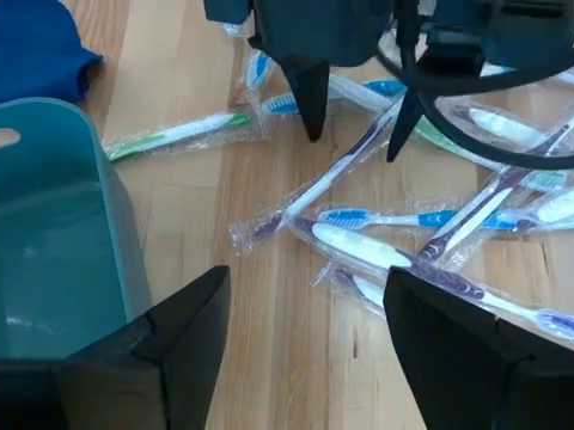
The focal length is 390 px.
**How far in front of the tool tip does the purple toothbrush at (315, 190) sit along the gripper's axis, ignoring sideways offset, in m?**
Roughly 0.145m.

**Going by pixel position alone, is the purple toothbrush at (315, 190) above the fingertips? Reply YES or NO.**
YES.

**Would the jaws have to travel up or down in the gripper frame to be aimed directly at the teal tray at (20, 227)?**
Shift down.

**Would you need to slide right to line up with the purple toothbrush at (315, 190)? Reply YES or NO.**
YES

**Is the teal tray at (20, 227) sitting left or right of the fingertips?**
Left.

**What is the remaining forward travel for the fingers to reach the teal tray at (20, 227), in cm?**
13.9cm along the approach axis.

